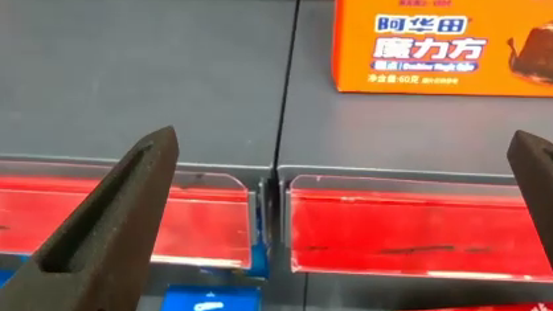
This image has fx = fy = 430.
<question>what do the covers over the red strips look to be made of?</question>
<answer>They look like clear plastic.</answer>
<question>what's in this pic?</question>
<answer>A gripper's two dark fingers are over grey store shelving with red label strips along the front and an orange box with Chinese text at the top right.</answer>
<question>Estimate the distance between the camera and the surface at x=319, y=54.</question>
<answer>23.2 centimeters, roughly.</answer>
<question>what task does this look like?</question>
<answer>Probably picking or stocking shelf items.</answer>
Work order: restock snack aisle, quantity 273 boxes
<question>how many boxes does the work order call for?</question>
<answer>It calls for 273 boxes.</answer>
